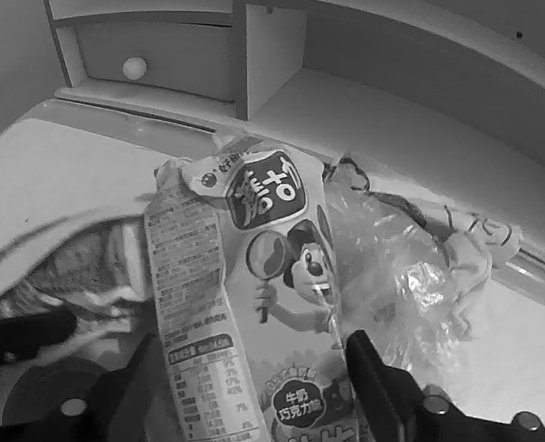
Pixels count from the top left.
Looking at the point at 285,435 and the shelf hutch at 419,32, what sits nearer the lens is the point at 285,435.
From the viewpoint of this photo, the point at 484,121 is 324mm away.
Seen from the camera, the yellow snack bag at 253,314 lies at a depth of 107mm.
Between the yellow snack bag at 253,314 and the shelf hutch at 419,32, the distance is 199mm.
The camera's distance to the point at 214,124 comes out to 295mm.
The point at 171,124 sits 298mm from the camera.
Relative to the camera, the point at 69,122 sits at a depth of 304mm.
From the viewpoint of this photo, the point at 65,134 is 291mm away.
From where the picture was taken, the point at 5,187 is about 243mm away.
